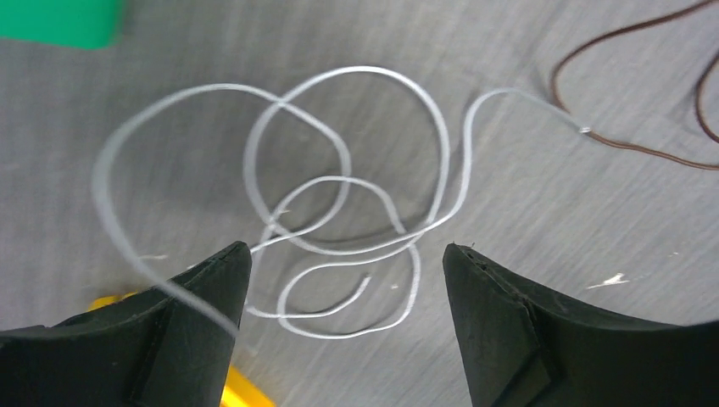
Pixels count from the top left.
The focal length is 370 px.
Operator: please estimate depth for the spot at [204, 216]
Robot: 6.4 inches
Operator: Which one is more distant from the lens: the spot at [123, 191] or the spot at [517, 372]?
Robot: The spot at [123, 191]
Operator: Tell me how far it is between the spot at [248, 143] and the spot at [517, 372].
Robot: 4.8 inches
